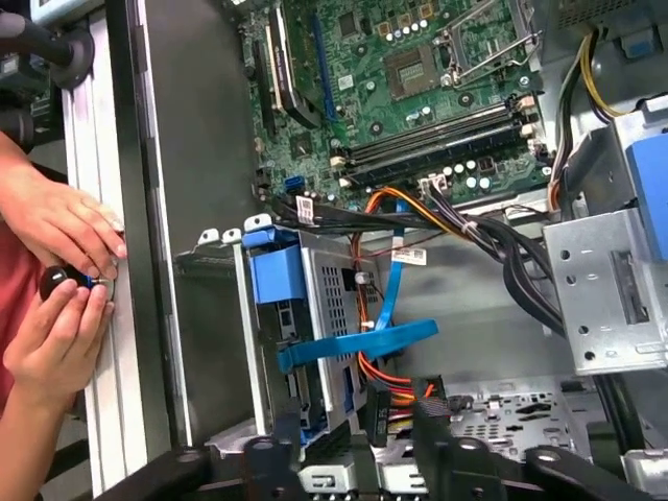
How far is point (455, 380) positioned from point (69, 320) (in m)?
0.40

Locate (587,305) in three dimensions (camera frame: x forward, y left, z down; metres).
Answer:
(0.163, -0.101, 0.019)

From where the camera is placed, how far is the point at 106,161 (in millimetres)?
518

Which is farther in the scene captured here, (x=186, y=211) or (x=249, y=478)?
(x=186, y=211)

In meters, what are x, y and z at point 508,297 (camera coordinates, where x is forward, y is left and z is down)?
(0.325, -0.139, 0.033)

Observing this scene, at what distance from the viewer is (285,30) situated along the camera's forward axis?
32.0cm

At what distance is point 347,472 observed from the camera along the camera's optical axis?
190 mm

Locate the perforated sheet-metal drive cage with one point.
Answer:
(334, 303)

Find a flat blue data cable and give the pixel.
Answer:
[360, 338]

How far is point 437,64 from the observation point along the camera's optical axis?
342 millimetres

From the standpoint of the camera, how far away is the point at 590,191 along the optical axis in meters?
0.23

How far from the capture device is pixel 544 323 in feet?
0.67

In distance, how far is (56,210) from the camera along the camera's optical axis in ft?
1.57

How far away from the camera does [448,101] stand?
13.25 inches

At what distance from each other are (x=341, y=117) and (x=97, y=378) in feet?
1.38

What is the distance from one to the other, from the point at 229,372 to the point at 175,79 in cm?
21.1

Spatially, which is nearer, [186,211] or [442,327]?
[186,211]

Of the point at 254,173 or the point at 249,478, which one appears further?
the point at 254,173

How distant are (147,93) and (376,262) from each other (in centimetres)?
21.1
